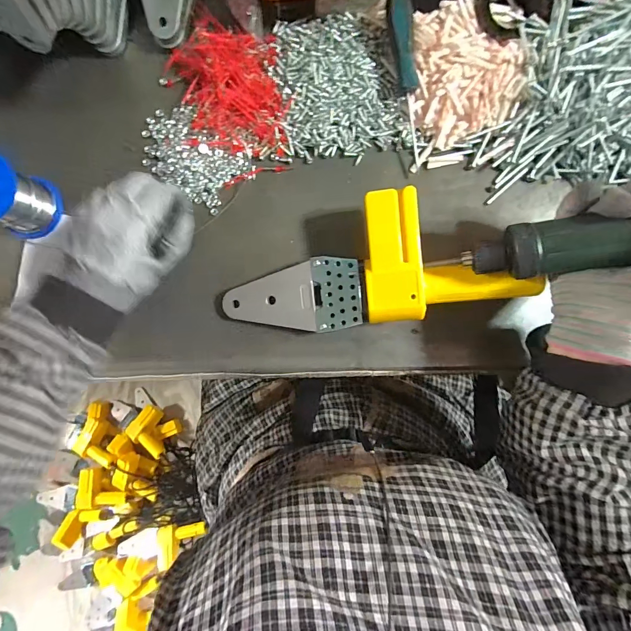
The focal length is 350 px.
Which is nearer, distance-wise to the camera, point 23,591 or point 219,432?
point 219,432

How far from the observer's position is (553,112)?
13.24 inches

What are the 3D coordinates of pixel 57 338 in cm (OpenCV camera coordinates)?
(-18.7, 1.6, 24.4)

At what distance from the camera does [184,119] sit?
1.137ft

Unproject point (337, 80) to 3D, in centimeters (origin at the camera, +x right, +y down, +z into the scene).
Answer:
(2.0, -22.9, 33.8)

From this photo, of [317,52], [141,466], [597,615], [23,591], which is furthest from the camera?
[23,591]

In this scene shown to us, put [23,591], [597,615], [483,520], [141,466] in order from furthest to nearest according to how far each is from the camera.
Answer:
[23,591] > [141,466] > [597,615] > [483,520]

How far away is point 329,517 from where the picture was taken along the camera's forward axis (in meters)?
0.222

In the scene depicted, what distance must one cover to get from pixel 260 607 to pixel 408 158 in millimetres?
369

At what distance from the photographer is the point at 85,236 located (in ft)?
0.821

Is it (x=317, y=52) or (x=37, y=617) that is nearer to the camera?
(x=317, y=52)

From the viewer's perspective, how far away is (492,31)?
0.337 meters

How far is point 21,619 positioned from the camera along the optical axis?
121.9 cm

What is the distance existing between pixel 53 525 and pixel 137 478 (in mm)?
438

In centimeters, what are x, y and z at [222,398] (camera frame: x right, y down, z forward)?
(-13.8, 12.1, 51.5)

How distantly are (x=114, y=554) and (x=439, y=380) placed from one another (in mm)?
1229

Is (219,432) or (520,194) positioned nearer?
(520,194)

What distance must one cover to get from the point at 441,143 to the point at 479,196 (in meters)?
0.065

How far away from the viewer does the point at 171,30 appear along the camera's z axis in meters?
0.333

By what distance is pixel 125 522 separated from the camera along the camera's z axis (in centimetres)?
109.5

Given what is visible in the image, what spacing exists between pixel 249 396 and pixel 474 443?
0.969 ft

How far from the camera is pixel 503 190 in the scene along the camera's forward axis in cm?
35.6

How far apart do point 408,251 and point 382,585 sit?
227 millimetres
